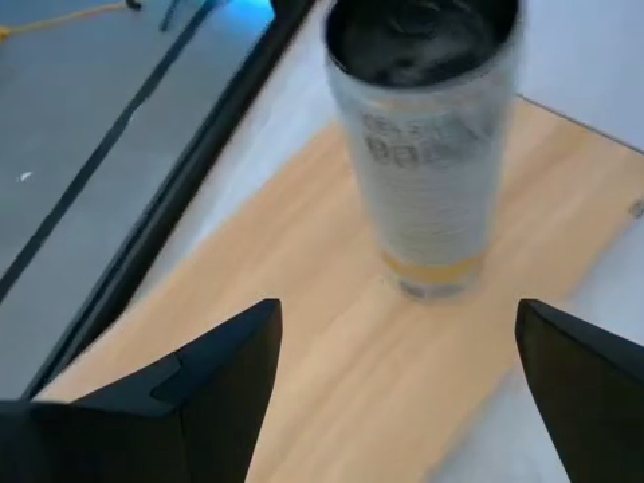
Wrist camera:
**From this vantage point, how far off is the board near 313,362? Measure in centimeters.**
About 23.9 centimetres

**What is the distance between the camera and the spot at 487,260? Measure in centimeters.**
About 24.1 centimetres

**distance from the spot at 67,235 to the board near 313,362? Measure in centimeters.**
About 159.9 centimetres

**I need the actual distance from the spot at 238,196 to the spot at 16,69, not the on-screen one. Measure in centimeters.**
About 236.0 centimetres

**For my depth test, please say which of the spot at 238,196 and the spot at 90,264 is the farther object.**
The spot at 90,264

**Which is the far one, the spot at 67,235 or the spot at 16,69?**
The spot at 16,69

**Where along the depth axis is the spot at 552,424, counting from the camera? Measure in centimeters.**
About 8.6 centimetres

